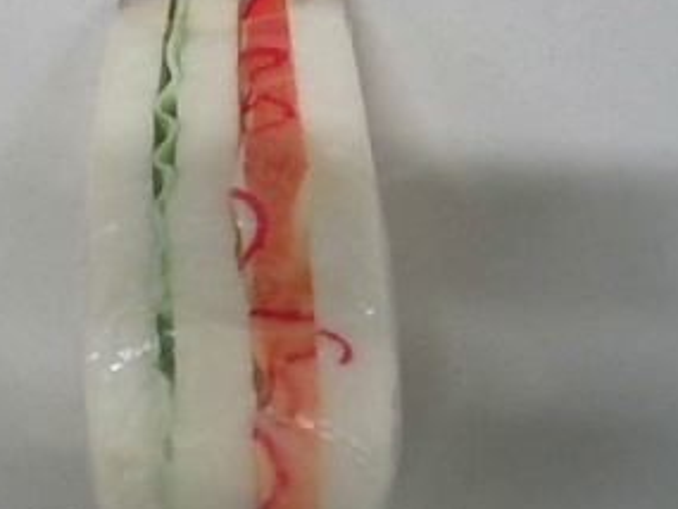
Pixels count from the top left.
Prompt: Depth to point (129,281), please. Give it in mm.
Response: About 138 mm

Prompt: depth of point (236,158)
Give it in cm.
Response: About 14.8 cm

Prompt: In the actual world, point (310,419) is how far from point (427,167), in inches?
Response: About 3.5 in

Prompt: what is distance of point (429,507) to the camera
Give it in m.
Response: About 0.225 m

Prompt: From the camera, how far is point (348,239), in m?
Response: About 0.141 m

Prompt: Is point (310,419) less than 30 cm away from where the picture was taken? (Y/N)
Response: Y

